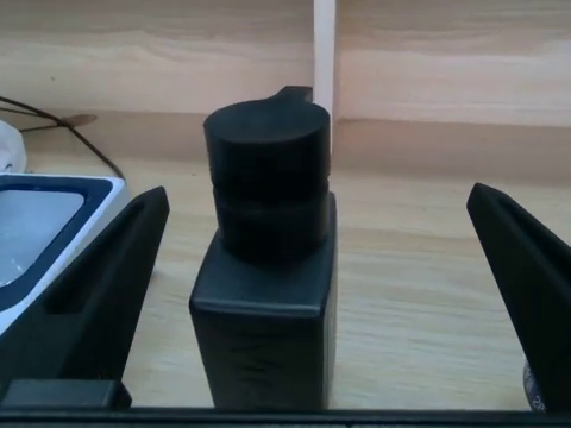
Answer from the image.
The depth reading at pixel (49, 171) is 0.40 metres.
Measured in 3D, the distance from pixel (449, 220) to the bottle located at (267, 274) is 0.23 metres.
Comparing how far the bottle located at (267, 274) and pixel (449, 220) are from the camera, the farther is pixel (449, 220).
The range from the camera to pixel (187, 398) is 0.19 metres.
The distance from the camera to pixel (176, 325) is 0.23 metres.
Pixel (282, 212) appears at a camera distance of 0.09 metres.
